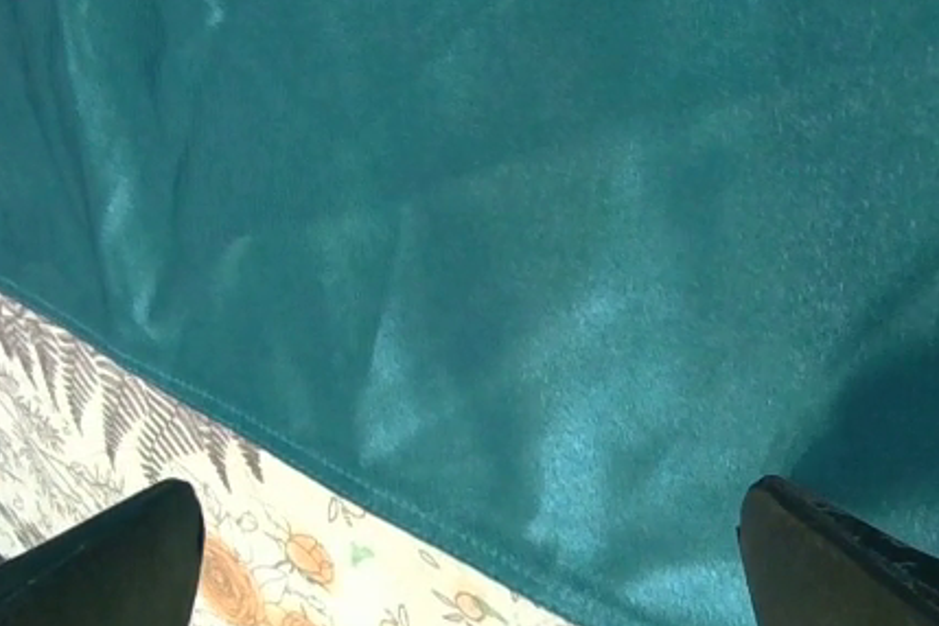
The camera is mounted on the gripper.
[request] In this picture, the cloth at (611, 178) is left of the gripper or right?
[reply] Right
[request] Would the gripper still be short of the cloth after advancing 5.7 centimeters in the direction it points? Answer yes or no.
[reply] No
